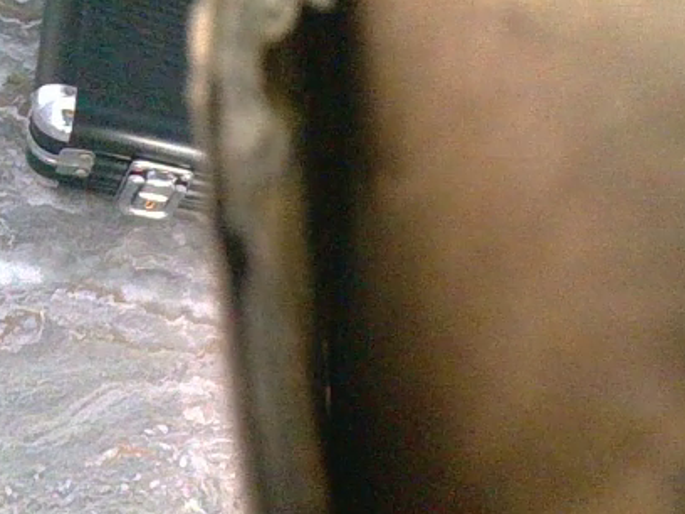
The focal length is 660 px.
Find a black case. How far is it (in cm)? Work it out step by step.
Location: (109, 120)
Edge pixels: (39, 53), (185, 62)
Span in pixels = √((185 - 39)² + (62 - 53)²) = 146 px
True span ≈ 5.6 cm
Depth = focal length × true span / span in pixels = 660 × 5.6 / 146 = 25.3 cm
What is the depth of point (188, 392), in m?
0.302
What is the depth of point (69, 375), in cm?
28.0
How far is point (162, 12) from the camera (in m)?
0.276
